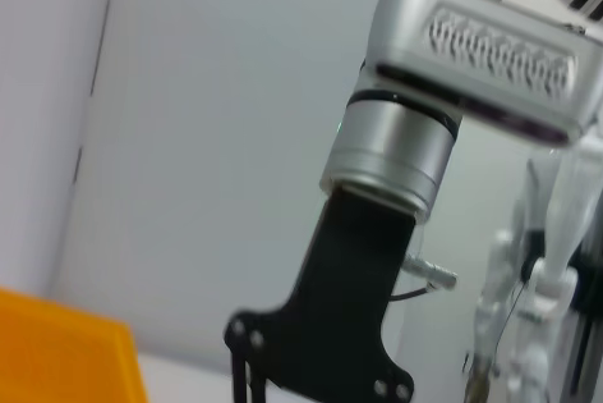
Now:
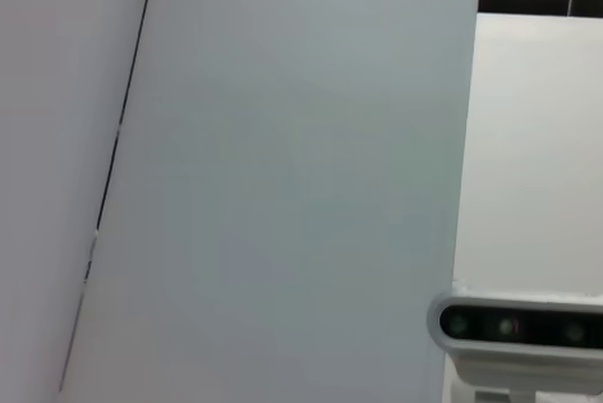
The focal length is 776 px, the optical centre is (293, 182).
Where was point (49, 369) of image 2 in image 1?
[83, 51]
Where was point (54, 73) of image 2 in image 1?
out of view
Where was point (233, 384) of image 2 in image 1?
[256, 77]
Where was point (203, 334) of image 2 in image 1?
[229, 29]
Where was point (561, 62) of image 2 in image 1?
out of view
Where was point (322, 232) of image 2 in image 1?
out of view
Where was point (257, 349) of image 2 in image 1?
[280, 46]
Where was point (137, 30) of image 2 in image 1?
out of view
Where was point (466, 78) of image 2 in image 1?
out of view
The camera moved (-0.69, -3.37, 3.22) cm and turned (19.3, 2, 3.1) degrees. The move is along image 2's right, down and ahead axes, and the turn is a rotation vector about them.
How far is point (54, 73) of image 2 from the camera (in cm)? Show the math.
Match in image 1: out of view, so can't triangulate
Depth by eye ≈ 72.7 cm
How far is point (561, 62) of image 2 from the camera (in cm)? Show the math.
Match in image 1: out of view, so can't triangulate
Depth by eye ≈ 255.0 cm
